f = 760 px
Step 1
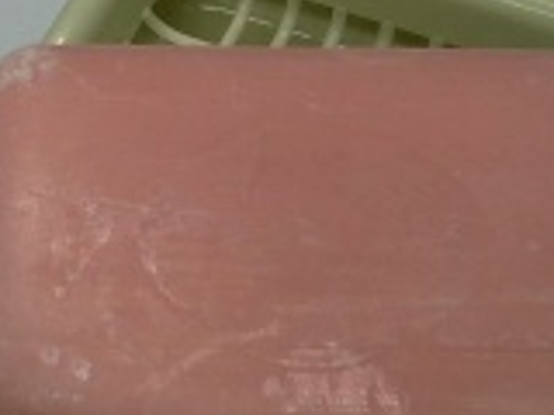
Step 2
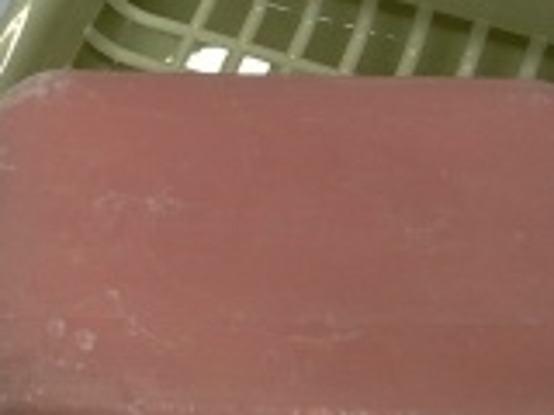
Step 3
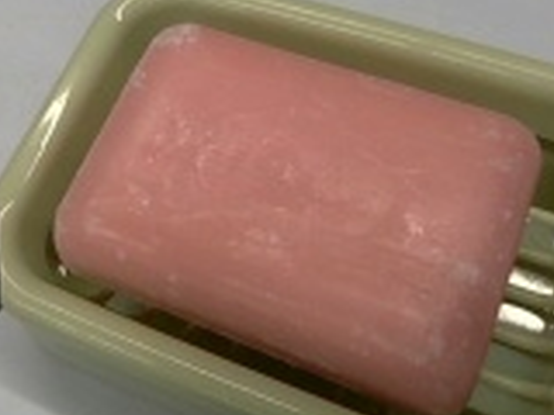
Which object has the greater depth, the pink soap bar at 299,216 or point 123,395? Point 123,395
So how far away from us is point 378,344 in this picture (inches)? 4.8 inches
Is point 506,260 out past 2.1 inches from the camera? Yep
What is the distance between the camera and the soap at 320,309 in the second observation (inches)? 2.8 inches
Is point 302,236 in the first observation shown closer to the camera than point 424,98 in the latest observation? Yep
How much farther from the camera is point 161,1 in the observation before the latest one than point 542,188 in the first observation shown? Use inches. 2.5 inches
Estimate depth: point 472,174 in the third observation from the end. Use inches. 3.1 inches
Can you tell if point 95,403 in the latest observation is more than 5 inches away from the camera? Yep
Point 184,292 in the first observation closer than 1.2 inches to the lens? Nope
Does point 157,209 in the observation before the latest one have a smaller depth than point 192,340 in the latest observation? Yep
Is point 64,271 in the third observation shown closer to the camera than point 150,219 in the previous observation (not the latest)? Nope
